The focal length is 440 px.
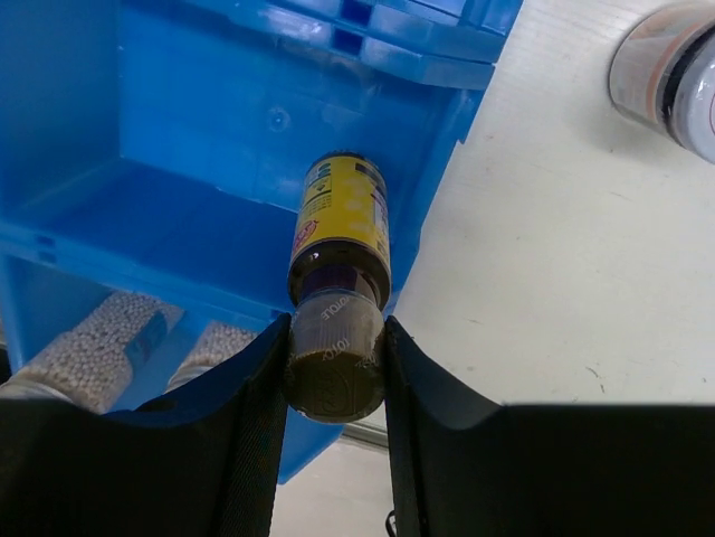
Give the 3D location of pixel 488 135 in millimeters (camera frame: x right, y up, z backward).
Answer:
(85, 90, -283)

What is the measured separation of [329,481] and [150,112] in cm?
41.7

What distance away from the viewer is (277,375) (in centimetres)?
11.3

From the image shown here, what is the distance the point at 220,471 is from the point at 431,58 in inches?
6.25

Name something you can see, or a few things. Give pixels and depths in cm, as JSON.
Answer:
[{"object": "bottle", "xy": [341, 218], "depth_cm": 16.0}]

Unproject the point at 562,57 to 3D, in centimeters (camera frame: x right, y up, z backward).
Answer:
(12.0, 12.8, -25.4)

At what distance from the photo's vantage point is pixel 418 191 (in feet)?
0.829

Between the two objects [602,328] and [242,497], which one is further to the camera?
[602,328]

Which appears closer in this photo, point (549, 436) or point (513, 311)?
point (549, 436)

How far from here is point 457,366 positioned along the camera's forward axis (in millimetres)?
390

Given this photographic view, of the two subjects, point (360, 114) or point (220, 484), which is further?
point (360, 114)

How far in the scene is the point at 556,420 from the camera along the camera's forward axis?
34 mm

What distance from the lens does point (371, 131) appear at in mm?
289

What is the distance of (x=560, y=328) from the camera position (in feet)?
1.162

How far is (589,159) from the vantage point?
282 mm

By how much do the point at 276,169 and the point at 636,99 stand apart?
0.220 meters

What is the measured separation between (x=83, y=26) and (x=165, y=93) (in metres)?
0.058

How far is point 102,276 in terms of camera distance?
0.798 feet
